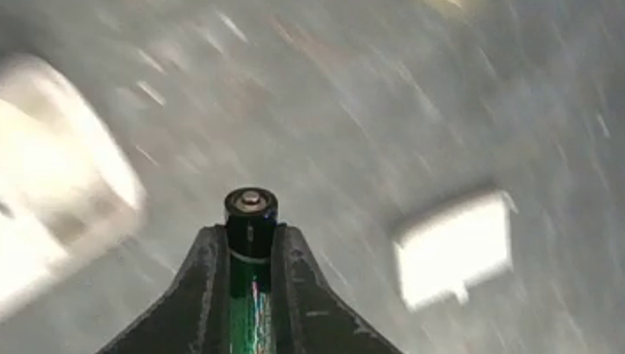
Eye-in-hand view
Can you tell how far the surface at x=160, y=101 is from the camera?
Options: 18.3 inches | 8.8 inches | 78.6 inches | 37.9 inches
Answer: 8.8 inches
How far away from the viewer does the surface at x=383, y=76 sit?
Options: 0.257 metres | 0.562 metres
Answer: 0.257 metres
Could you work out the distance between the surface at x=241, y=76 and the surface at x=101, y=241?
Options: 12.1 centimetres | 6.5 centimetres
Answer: 6.5 centimetres
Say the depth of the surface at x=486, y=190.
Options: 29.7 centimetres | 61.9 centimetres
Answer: 29.7 centimetres
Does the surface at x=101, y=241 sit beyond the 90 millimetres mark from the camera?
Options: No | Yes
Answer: Yes
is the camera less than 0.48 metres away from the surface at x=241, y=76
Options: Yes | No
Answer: Yes
